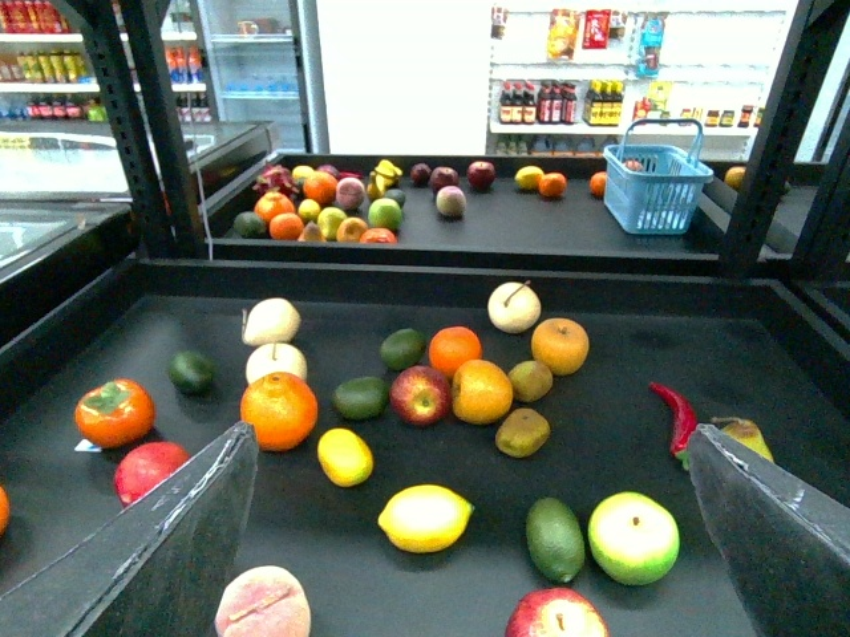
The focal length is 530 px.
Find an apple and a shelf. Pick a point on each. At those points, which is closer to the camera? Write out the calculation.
Apple: at (420, 394), depth ≈ 70.2 cm
Shelf: at (797, 397), depth ≈ 78.8 cm
Comparison: 70.2 < 78.8
Answer: apple
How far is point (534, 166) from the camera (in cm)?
184.4
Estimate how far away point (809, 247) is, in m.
1.010
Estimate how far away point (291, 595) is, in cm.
45.2
